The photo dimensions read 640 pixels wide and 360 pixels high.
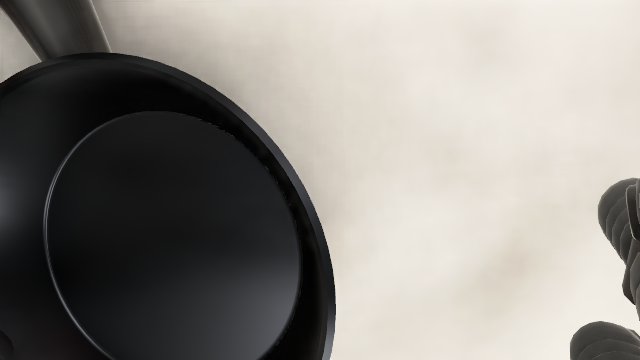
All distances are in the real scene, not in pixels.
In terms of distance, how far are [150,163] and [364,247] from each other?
0.226ft

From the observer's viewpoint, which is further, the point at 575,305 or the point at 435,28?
the point at 575,305

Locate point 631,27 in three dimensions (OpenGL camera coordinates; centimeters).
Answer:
(8.3, 4.1, -15.6)

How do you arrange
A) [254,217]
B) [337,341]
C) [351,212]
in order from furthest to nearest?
[337,341]
[351,212]
[254,217]

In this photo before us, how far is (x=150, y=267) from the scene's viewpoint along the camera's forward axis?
15.2 centimetres

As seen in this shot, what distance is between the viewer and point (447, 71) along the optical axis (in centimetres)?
15.5

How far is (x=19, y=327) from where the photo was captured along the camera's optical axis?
15.2cm

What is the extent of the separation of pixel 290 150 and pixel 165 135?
34 millimetres

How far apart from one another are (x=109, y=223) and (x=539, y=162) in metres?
0.122

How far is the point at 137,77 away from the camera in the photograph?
12.1cm

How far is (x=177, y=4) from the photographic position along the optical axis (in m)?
0.140

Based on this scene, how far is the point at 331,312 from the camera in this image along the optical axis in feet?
0.377

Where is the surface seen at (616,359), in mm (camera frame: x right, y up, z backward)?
(64, -39, -126)

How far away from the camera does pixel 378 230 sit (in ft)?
0.575

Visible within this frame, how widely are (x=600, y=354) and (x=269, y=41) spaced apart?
0.350 ft

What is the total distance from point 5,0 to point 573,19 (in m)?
0.135

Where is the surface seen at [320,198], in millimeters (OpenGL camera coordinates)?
(0, -5, -168)

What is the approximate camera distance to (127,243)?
0.499ft

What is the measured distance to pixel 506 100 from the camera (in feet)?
0.528

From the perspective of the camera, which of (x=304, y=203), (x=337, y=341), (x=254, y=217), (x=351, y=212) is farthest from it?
(x=337, y=341)

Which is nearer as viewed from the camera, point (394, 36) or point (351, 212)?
point (394, 36)

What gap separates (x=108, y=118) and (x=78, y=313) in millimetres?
56

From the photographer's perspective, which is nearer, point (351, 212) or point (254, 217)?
point (254, 217)
